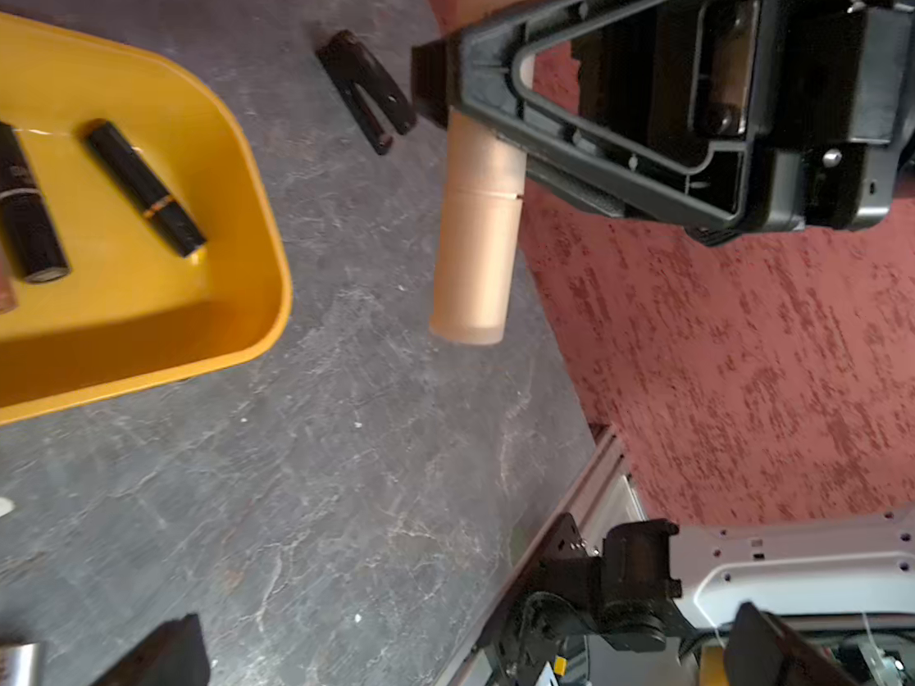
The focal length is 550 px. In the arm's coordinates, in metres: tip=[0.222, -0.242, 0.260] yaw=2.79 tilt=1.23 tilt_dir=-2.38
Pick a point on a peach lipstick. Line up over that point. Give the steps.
Peach lipstick: pixel (471, 227)
Where the gripper would land: (9, 668)
Offset right in the picture ≈ 0.001 m
Offset up in the picture ≈ 0.088 m
Picture right, in the arm's axes = (cos(yaw), sin(yaw)) = (cos(2.79), sin(2.79)) = (-0.939, 0.344)
Picture up, in the arm's axes = (-sin(yaw), cos(yaw)) = (-0.344, -0.939)
Move = offset right × picture right + offset up × picture up = 0.001 × (-0.939, 0.344) + 0.088 × (-0.344, -0.939) = (-0.031, -0.082) m
Goal = tip + move = (0.222, -0.242) + (-0.031, -0.082) = (0.191, -0.324) m
Length of the move = √((-0.031)² + (-0.082)²) = 0.088 m
Lined up to begin with (within 0.02 m)? 0.088 ≥ 0.02, so no
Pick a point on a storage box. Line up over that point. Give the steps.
Storage box: pixel (274, 303)
Where the gripper would land: (9, 668)
Offset right in the picture ≈ 0.057 m
Offset up in the picture ≈ 0.174 m
Picture right, in the arm's axes = (cos(yaw), sin(yaw)) = (cos(2.79), sin(2.79)) = (-0.939, 0.344)
Picture up, in the arm's axes = (-sin(yaw), cos(yaw)) = (-0.344, -0.939)
Move = offset right × picture right + offset up × picture up = 0.057 × (-0.939, 0.344) + 0.174 × (-0.344, -0.939) = (-0.113, -0.144) m
Goal = tip + move = (0.222, -0.242) + (-0.113, -0.144) = (0.109, -0.386) m
Length of the move = √((-0.113)² + (-0.144)²) = 0.183 m
Lined up to begin with (within 0.02 m)? 0.183 ≥ 0.02, so no
